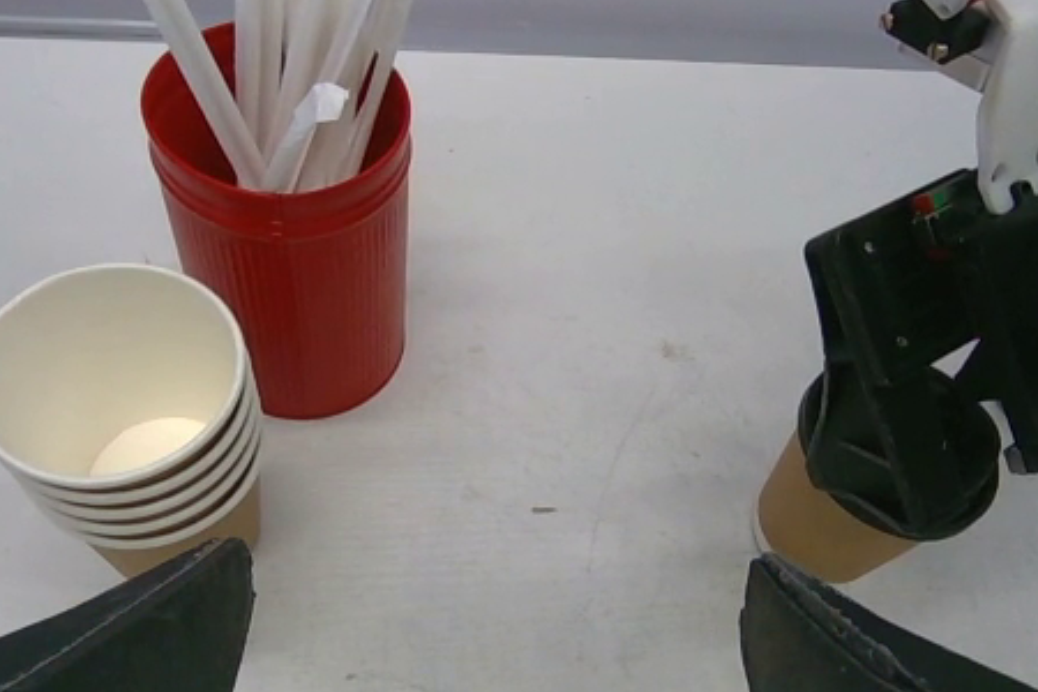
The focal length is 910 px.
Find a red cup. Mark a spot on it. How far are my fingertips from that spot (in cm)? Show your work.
Where the fingertips would meet: at (493, 567), depth ≈ 14.9 cm
Red cup: at (305, 266), depth ≈ 36.6 cm
Forward = object depth − fingertip depth = 36.6 − 14.9 = 21.7 cm
Right of the fingertips ≈ -8.3 cm
Down from the fingertips ≈ -9.6 cm
Distance = √(forward² + right² + down²) = √(21.7² + (-8.3)² + (-9.6)²) = 25.1 cm
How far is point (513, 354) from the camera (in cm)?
50.0
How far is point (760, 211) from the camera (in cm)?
58.1
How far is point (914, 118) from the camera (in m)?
0.65
